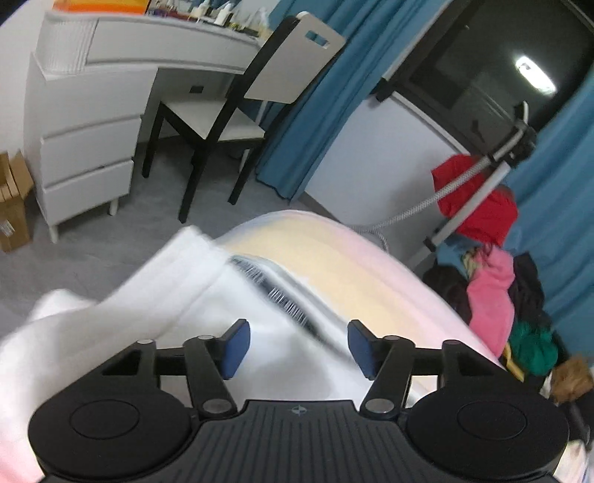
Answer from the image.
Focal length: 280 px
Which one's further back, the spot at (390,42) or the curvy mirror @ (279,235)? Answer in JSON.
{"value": null}
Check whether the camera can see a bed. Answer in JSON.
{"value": true}
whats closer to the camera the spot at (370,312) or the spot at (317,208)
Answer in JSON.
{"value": "spot at (370,312)"}
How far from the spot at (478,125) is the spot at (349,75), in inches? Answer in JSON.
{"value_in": 28.9}
